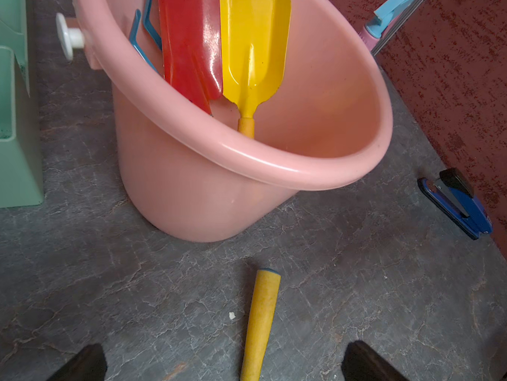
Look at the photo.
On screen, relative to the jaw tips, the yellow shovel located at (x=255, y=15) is higher.
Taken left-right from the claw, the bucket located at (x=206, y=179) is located 1.1 cm to the left.
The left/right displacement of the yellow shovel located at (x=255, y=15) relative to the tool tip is 2.9 cm to the right.
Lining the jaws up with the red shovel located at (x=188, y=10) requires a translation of 2.9 cm to the left and 13.3 cm up.
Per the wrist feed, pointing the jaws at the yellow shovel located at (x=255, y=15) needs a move up.
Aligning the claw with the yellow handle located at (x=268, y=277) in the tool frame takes 4.5 cm to the right and 8.3 cm down.
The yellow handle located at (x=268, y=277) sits 16.9 cm from the gripper's fingertips.
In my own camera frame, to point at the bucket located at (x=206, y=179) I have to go up.
